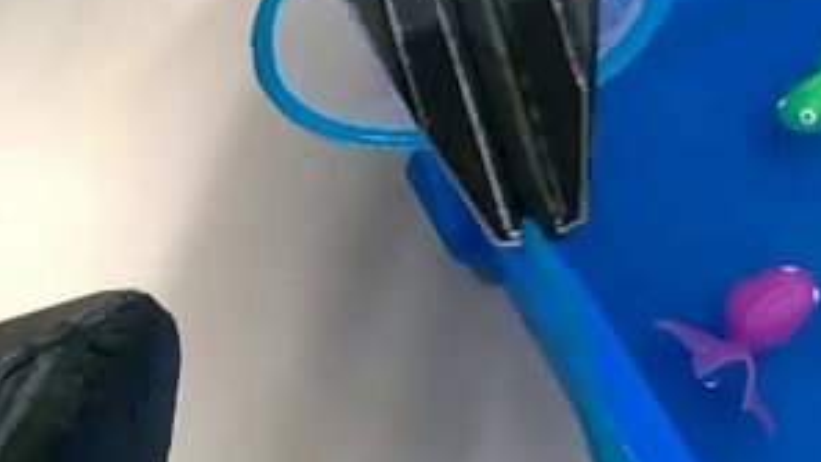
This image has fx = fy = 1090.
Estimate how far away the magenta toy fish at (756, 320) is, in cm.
25.4
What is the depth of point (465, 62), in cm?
13.4
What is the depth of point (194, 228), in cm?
32.5
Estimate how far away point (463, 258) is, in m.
0.283
